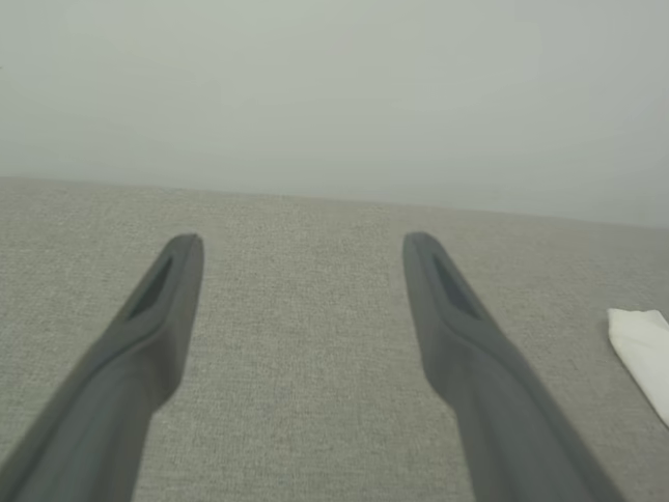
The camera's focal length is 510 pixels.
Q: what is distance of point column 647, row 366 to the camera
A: 285 millimetres
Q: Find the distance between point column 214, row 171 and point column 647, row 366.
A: 462 millimetres
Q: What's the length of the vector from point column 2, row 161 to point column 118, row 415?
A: 621 millimetres
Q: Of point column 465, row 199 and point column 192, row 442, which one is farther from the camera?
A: point column 465, row 199
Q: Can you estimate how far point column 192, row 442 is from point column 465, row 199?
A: 486 millimetres
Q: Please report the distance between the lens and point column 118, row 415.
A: 68 millimetres
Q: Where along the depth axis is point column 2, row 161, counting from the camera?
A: 561 millimetres
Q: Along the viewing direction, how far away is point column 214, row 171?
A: 586 millimetres
